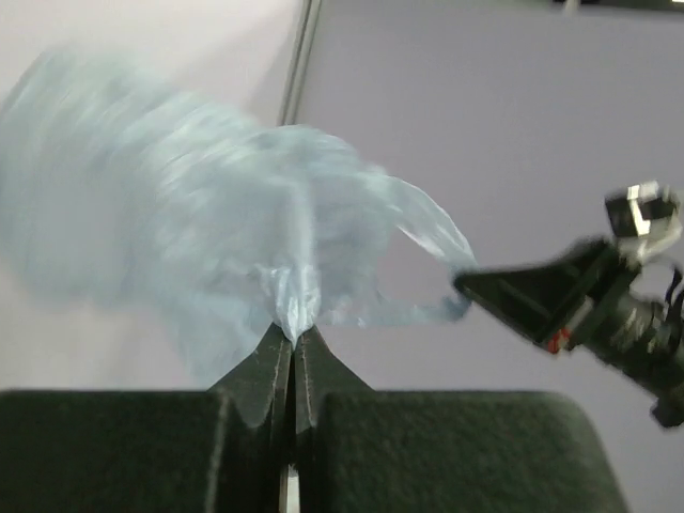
Need the camera-distance difference: the surface at x=131, y=341 minus the surface at x=648, y=342.
A) 44 cm
B) 95 cm
A
If I'm looking through this camera, how far away is the surface at x=580, y=128?
A) 154 cm
B) 77 cm
B
Could you estimate how far the surface at x=8, y=29 is from the camera?
A) 24 cm
B) 47 cm
B
